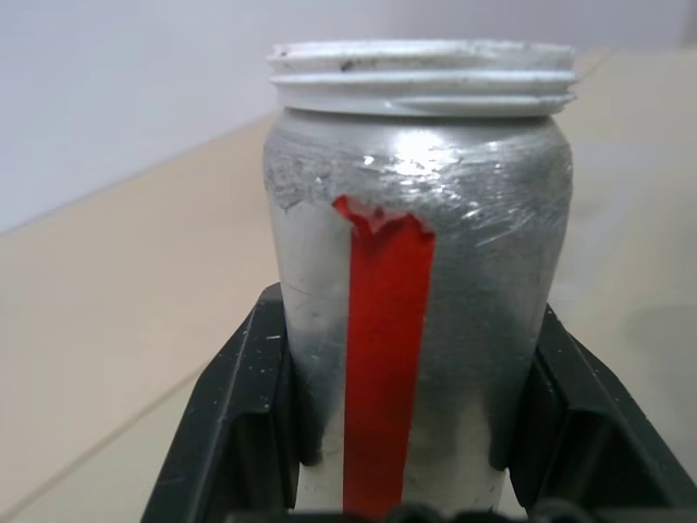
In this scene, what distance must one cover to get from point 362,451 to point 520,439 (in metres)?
0.026

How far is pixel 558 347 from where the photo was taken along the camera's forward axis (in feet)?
0.222

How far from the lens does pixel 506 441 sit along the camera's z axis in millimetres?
70

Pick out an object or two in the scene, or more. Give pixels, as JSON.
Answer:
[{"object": "silvery jar", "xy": [419, 274]}]

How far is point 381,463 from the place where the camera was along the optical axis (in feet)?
0.214

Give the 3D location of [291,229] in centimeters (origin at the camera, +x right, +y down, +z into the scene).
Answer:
(-0.8, -0.5, 6.0)

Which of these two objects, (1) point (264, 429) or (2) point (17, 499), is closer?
(1) point (264, 429)

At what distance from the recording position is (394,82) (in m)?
0.053

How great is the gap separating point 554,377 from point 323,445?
0.037m

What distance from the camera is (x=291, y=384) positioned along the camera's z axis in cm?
6.7

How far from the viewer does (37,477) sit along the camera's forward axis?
0.186m

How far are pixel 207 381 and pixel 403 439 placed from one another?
30 millimetres

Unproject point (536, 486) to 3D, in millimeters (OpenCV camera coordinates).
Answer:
(28, 34, 65)

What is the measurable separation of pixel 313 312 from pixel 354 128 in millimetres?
25

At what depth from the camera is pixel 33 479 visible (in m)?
0.186

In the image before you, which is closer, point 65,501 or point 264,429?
point 264,429

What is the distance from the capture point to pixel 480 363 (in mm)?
59
